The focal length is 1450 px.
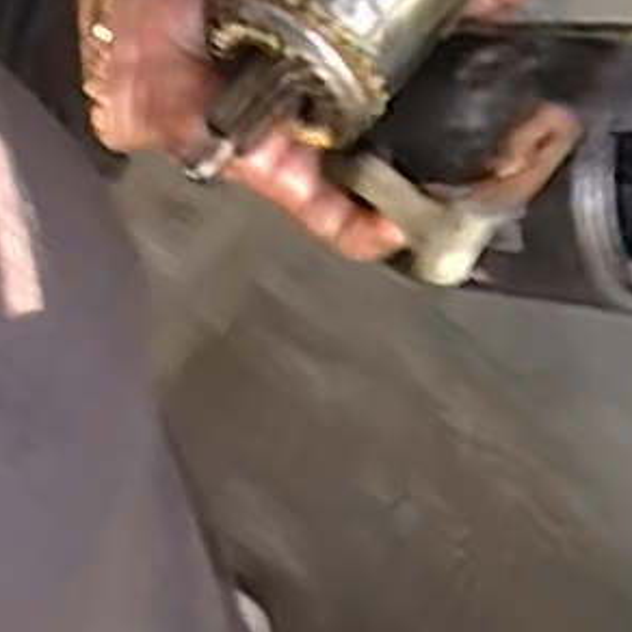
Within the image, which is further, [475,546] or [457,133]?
[475,546]

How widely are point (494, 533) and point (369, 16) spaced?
99.8 centimetres

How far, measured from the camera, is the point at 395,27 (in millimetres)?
421

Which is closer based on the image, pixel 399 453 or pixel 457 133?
pixel 457 133

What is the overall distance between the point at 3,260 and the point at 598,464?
1161 mm

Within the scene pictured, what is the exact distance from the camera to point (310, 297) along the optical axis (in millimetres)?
1483

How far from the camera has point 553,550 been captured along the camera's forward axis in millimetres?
1331

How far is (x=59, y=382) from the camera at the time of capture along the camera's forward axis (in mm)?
229

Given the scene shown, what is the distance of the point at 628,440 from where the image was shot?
1323 mm

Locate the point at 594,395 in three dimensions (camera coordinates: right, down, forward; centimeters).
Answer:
(25.1, 7.0, 134.5)

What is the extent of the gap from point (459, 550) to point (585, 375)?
0.649ft

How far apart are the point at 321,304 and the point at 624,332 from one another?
31.3 cm

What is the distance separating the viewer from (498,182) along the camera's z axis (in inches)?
14.20

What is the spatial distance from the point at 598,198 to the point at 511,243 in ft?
0.102

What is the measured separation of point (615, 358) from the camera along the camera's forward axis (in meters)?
1.329

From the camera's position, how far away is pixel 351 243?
46.1 cm

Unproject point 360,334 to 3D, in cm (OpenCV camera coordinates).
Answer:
(4.4, 1.8, 145.7)

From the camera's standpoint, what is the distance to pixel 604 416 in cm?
133.9

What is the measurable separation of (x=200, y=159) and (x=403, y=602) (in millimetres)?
997

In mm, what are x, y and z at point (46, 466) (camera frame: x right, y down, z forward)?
(-42, 23, 224)
